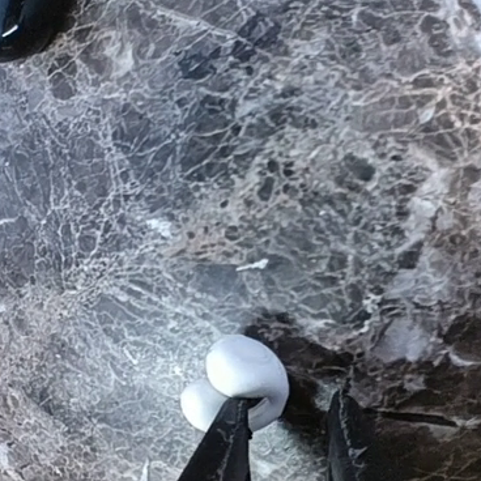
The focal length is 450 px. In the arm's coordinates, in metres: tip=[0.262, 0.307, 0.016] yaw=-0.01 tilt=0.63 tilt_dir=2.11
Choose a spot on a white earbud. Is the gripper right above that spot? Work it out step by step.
White earbud: at (242, 367)
Going straight down, the gripper lands at: (289, 415)
Offset right in the picture ≈ -0.008 m
Offset up in the picture ≈ 0.013 m
Picture right, in the arm's axes = (cos(yaw), sin(yaw)) = (cos(-0.01), sin(-0.01)) = (1.000, -0.010)
Picture up, in the arm's axes = (-sin(yaw), cos(yaw)) = (0.010, 1.000)
Move = offset right * picture right + offset up * picture up = -0.008 * (1.000, -0.010) + 0.013 * (0.010, 1.000) = (-0.008, 0.013) m
Target = tip + move = (0.262, 0.307) + (-0.008, 0.013) = (0.254, 0.320) m
Length of the move = sqrt((-0.008)^2 + 0.013^2) = 0.015 m
Lined up (within 0.02 m)? 0.015 < 0.02, so yes
